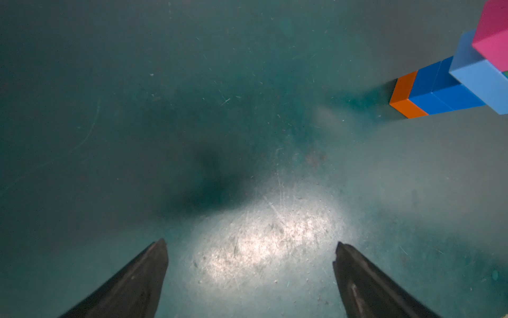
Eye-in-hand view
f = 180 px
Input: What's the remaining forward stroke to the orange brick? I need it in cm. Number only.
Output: 11.8
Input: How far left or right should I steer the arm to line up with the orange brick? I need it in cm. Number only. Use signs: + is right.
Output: +15.0
